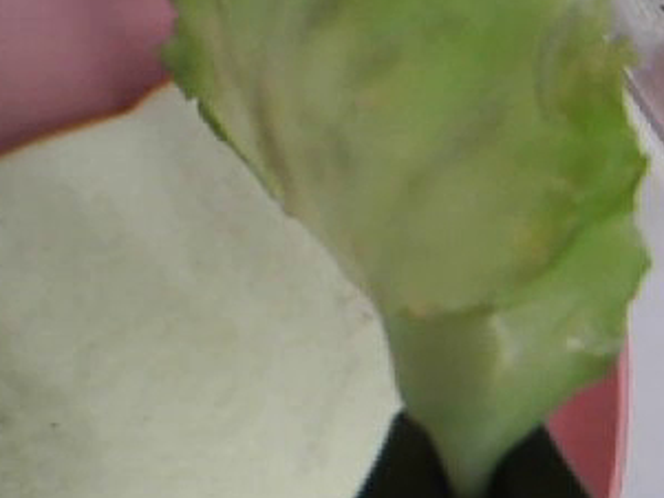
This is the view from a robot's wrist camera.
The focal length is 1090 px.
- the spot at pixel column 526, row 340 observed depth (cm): 9.8
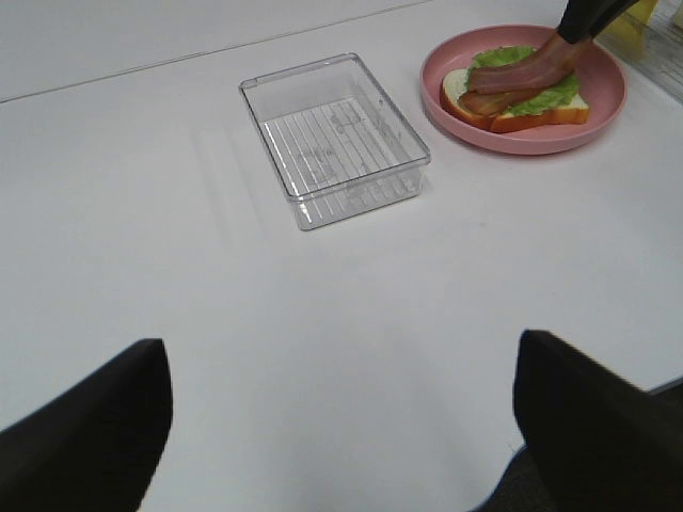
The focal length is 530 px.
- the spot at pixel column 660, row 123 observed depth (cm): 54.3
